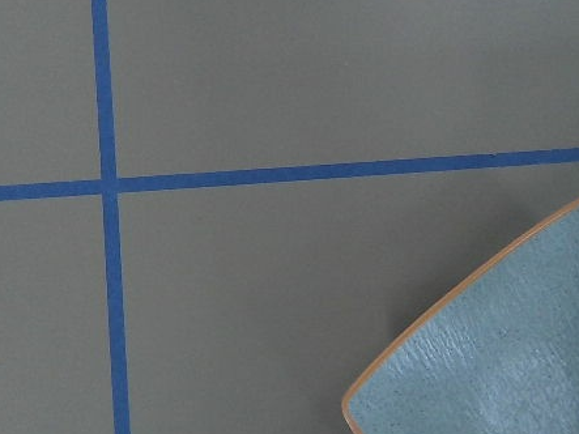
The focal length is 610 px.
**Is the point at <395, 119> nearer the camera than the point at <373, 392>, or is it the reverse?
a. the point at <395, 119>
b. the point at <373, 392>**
b

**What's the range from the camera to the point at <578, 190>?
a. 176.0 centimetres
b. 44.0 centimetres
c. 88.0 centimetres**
b

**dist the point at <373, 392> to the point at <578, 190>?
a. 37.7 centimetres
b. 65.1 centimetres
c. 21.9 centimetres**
c

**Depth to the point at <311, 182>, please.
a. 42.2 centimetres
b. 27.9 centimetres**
a

